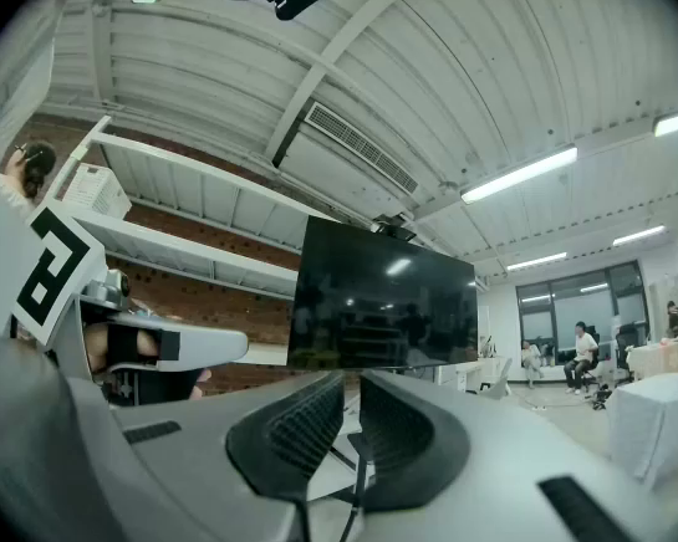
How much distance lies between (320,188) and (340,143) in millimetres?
544

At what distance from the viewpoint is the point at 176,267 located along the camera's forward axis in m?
1.098

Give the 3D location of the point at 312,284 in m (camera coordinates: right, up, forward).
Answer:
(-0.116, -0.057, 0.823)

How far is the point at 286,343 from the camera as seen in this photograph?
1510 mm

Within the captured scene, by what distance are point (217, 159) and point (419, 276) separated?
2.045 m

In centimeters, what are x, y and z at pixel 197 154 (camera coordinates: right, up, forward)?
(-134.9, 111.4, 141.1)

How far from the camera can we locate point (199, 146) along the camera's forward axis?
140.2cm

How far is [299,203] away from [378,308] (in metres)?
0.774

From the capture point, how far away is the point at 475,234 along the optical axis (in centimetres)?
279.7

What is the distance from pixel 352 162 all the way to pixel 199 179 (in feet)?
4.222

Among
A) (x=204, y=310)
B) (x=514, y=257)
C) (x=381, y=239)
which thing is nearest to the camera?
(x=381, y=239)

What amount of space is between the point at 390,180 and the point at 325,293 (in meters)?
1.527

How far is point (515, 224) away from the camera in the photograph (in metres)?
2.313

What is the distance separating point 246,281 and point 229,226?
0.493m

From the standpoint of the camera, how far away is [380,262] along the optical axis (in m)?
0.964

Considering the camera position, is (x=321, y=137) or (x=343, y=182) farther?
(x=343, y=182)

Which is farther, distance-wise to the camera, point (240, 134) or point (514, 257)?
point (514, 257)

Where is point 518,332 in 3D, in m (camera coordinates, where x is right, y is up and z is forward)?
(4.337, -1.445, 3.298)

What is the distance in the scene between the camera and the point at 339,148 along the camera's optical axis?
1.523m

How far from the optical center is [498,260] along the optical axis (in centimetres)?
321.0

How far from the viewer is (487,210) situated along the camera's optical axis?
2.244m

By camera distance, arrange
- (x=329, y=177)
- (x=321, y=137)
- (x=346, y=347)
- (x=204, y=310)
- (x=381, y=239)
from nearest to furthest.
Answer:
1. (x=346, y=347)
2. (x=381, y=239)
3. (x=204, y=310)
4. (x=321, y=137)
5. (x=329, y=177)

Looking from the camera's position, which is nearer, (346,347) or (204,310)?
(346,347)
